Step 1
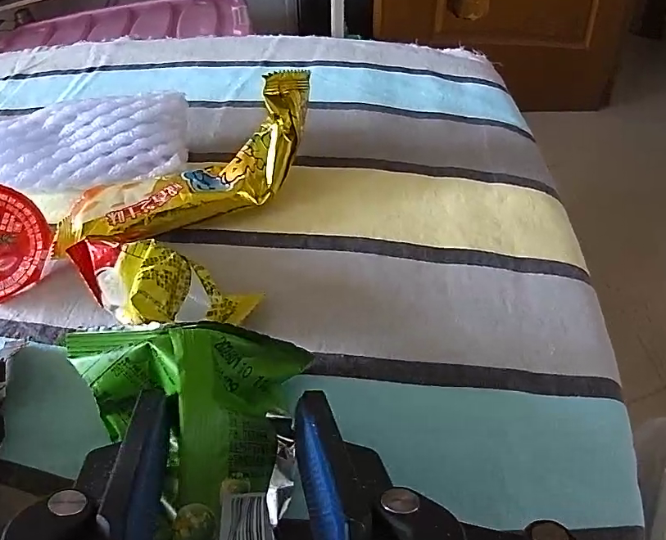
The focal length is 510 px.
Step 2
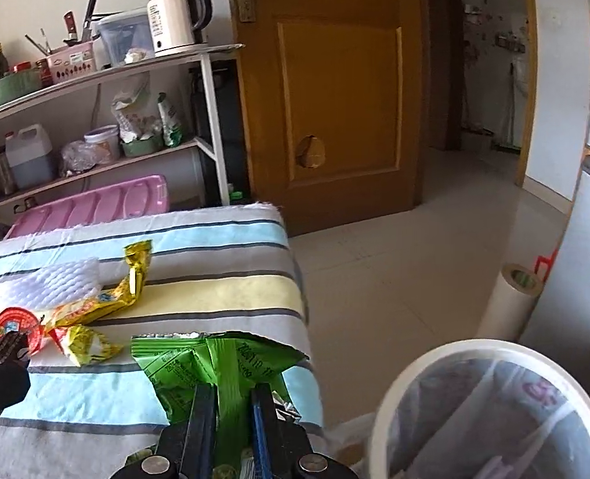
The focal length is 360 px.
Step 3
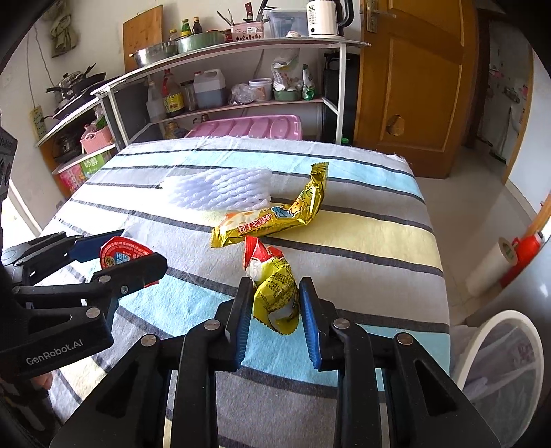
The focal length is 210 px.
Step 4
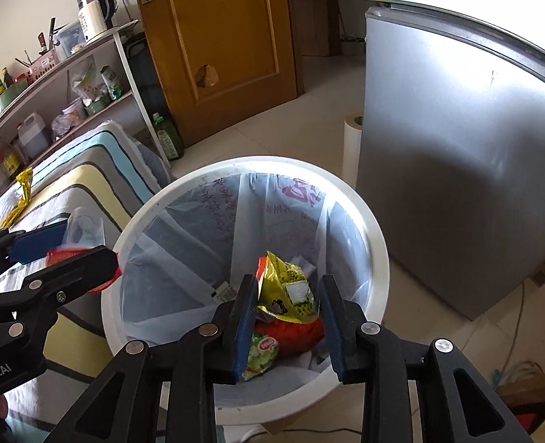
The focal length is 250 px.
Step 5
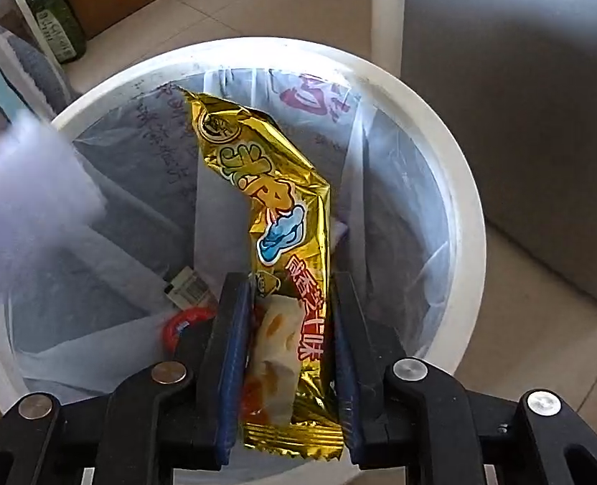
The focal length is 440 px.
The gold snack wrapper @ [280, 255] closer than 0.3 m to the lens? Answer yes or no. yes
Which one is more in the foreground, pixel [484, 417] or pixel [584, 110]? pixel [484, 417]
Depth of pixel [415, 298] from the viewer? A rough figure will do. around 0.22 m
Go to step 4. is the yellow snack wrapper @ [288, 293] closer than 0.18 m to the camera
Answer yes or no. yes
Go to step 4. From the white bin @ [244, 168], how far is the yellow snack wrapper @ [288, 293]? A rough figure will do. around 0.18 m
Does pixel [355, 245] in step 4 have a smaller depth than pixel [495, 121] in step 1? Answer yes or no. yes
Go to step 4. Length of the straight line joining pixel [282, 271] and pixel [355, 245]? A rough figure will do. around 0.11 m
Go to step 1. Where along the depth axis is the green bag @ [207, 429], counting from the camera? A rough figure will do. around 0.10 m
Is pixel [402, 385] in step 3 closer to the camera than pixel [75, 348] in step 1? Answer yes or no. yes
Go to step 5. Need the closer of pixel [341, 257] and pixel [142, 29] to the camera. pixel [341, 257]
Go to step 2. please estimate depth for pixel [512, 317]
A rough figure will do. around 0.74 m
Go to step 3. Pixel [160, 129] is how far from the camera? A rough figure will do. around 1.06 m
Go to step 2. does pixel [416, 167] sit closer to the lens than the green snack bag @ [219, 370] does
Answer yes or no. no
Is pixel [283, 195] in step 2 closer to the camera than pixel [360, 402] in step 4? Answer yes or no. no
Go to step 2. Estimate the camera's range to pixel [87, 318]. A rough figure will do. around 0.25 m
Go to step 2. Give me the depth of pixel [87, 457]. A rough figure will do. around 0.15 m
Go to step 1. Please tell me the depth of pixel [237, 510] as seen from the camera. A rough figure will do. around 0.10 m
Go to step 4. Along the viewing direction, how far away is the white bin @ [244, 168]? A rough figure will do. around 0.26 m
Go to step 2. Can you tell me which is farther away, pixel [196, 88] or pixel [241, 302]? pixel [196, 88]
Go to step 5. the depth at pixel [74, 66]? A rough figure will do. around 1.01 m
